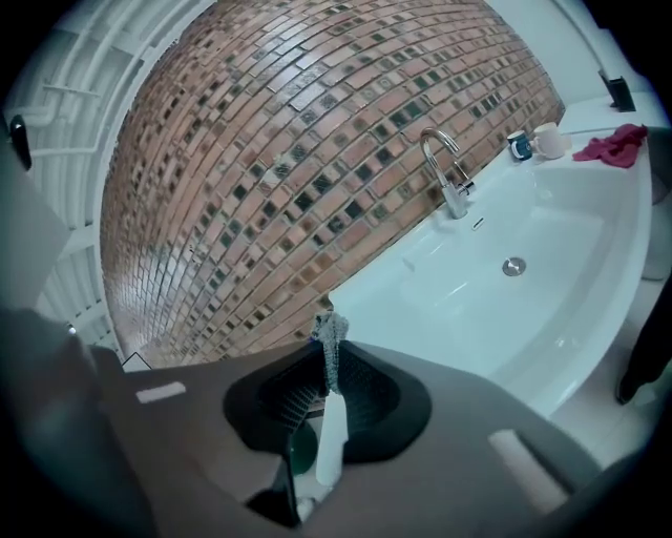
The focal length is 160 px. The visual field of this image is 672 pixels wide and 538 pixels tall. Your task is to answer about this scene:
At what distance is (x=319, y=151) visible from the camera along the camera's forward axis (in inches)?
15.76

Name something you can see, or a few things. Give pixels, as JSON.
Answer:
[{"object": "grey mesh-textured strip", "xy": [329, 331]}]

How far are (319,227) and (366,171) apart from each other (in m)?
0.218

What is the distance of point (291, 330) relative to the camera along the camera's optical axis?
2.128ft

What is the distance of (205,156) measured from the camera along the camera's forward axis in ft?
1.317

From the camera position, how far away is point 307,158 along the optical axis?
40.9cm

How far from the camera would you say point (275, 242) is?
20.07 inches

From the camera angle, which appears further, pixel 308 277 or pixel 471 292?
pixel 308 277

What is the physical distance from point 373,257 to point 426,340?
0.301m

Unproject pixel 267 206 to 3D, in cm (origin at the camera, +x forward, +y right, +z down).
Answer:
(46.8, -21.1, -18.6)

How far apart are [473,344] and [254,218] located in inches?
25.43

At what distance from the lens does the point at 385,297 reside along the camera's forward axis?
0.418 metres

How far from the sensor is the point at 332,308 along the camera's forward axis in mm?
593

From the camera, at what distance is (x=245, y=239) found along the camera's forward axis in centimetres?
51.1

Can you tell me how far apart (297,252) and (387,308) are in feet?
1.079

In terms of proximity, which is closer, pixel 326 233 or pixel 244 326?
pixel 326 233

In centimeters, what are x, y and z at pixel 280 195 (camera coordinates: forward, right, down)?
(45.4, -16.2, -21.3)

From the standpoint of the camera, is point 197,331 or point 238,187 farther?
point 197,331
